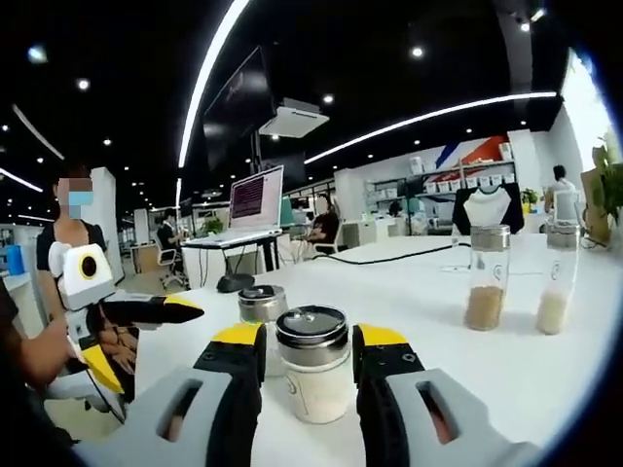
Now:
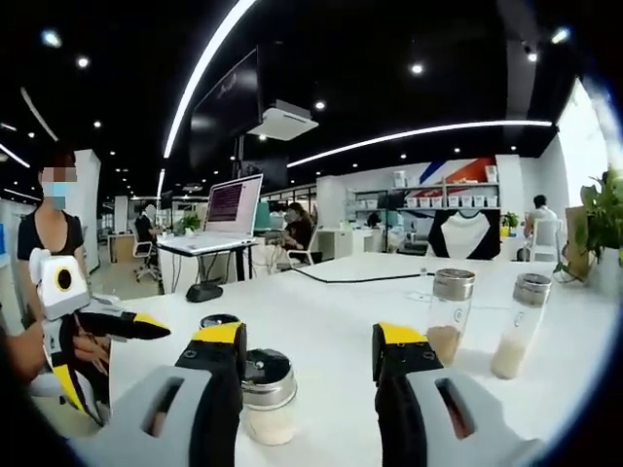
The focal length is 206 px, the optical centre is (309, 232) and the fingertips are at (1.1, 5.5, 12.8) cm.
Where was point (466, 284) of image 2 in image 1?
[502, 233]
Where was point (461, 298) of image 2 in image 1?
[500, 248]
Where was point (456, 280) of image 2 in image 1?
[491, 230]
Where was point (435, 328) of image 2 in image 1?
[477, 288]
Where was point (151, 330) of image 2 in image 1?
[183, 312]
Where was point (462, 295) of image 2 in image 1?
[500, 245]
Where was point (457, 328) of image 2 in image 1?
[498, 286]
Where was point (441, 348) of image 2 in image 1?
[485, 310]
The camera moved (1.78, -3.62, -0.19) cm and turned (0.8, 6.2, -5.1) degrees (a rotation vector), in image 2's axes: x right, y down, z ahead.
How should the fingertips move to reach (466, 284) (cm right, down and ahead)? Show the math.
Same point in image 1: (502, 233)
Lens distortion: too large to triangulate
Depth: about 17.1 cm
Right of the camera: about 17.1 cm
Down from the camera: about 5.7 cm
From the fingertips = (right, down, depth) - fingertips = (17.1, 5.7, 17.1) - (1.1, 5.5, 12.8) = (16.0, 0.2, 4.3) cm
Between the fingers? no
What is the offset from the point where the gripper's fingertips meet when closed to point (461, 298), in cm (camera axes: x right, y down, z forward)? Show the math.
Same point in image 1: (500, 248)
Lens distortion: too large to triangulate
Depth: about 17.1 cm
Right of the camera: about 16.7 cm
Down from the camera: about 7.1 cm
From the fingertips = (right, down, depth) - fingertips = (16.7, 7.1, 17.1) - (1.1, 5.5, 12.8) = (15.6, 1.6, 4.3) cm
Between the fingers? no
